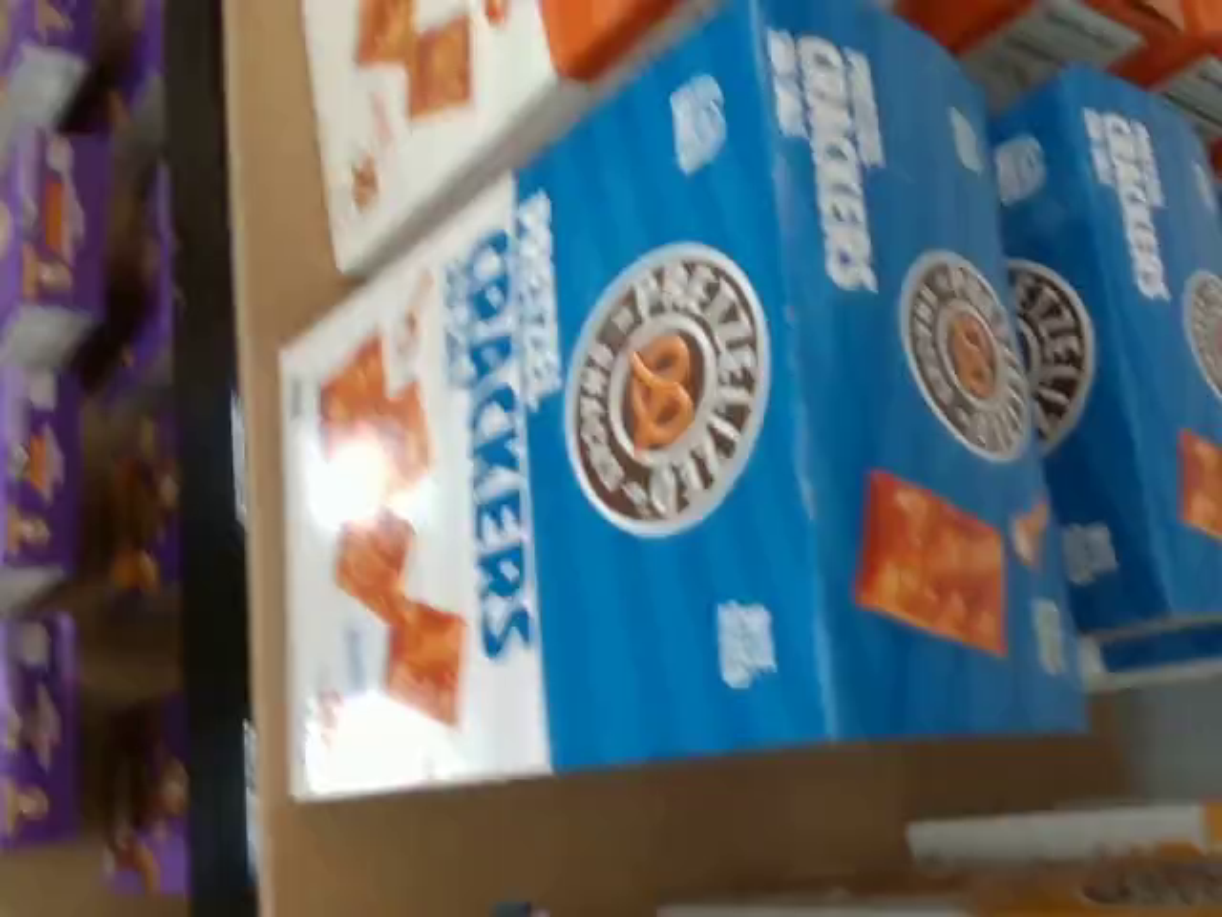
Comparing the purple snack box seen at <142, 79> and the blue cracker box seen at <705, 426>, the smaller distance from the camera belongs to the blue cracker box.
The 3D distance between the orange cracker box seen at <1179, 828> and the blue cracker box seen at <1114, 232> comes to 21.7 centimeters.
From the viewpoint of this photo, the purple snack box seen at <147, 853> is 80.8 centimeters away.
